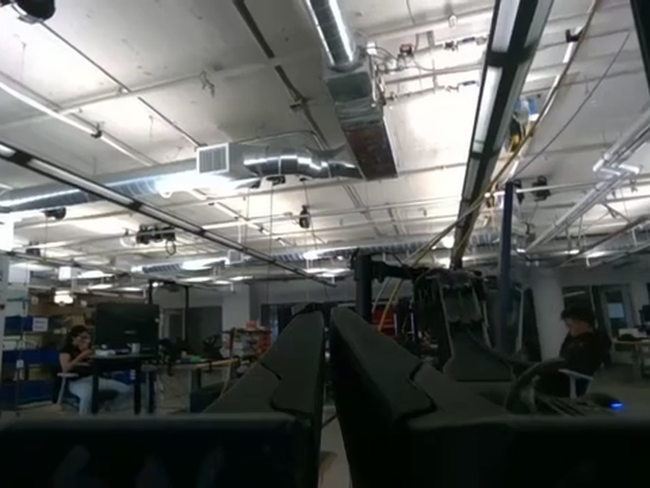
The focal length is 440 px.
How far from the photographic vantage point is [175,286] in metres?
4.505

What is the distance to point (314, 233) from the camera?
15.595 feet

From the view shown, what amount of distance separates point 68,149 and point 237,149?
1386 mm

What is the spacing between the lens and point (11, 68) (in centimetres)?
236.5

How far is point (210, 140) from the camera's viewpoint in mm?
3203

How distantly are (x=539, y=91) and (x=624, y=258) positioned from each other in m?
2.191

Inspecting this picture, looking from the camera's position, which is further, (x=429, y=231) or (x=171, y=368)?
(x=429, y=231)

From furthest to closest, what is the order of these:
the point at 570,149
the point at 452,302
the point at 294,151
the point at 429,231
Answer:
the point at 429,231
the point at 570,149
the point at 294,151
the point at 452,302

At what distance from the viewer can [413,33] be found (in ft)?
7.467

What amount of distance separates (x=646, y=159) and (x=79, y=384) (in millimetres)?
4983

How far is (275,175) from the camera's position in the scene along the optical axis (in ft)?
10.086

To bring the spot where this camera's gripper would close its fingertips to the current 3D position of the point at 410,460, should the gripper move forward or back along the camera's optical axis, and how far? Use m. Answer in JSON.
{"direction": "back", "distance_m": 0.054}

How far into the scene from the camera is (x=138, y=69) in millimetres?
2465

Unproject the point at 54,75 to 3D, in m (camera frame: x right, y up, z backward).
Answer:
(-1.596, 0.998, -2.451)

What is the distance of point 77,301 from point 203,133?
257.5 cm

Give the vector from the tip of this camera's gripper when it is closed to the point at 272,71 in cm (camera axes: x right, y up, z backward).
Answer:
(-30.9, 102.8, -244.0)

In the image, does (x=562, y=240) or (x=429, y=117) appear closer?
(x=429, y=117)

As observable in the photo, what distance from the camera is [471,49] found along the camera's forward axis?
2400mm

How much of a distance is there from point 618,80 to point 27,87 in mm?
3576

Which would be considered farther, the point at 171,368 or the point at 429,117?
the point at 171,368

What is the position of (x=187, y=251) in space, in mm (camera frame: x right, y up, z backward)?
(-1491, -81, -4636)

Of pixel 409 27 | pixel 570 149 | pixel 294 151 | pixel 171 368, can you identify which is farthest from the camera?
pixel 171 368

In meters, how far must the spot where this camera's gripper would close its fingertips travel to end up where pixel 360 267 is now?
1.057

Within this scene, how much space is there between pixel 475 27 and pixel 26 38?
2328 mm

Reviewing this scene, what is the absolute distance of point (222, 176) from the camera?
3.054 meters

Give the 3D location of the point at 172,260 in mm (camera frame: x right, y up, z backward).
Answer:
(-1638, -182, -4582)

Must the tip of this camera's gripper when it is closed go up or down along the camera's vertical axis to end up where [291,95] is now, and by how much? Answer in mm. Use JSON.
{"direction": "up", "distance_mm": 958}
